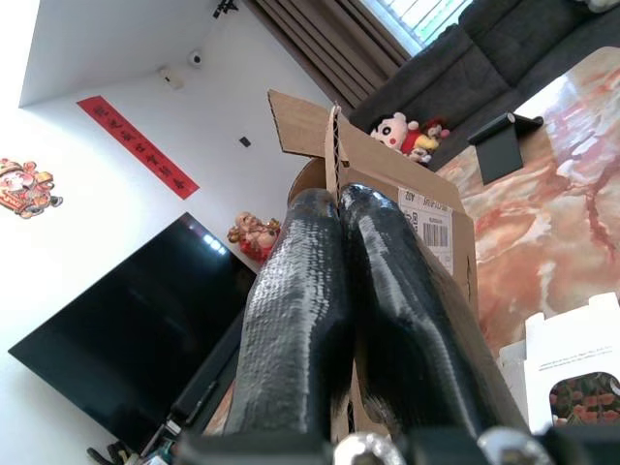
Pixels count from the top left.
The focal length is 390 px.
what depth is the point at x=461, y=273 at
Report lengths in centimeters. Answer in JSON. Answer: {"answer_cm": 26.1}
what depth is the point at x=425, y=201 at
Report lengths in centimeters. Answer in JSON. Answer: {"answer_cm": 21.0}
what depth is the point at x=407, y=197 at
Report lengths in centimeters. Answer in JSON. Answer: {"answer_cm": 19.1}
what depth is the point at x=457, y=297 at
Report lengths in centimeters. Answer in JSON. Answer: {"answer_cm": 6.4}
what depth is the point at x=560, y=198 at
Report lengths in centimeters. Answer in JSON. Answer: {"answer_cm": 39.0}
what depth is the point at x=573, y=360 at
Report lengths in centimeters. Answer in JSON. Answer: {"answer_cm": 21.9}
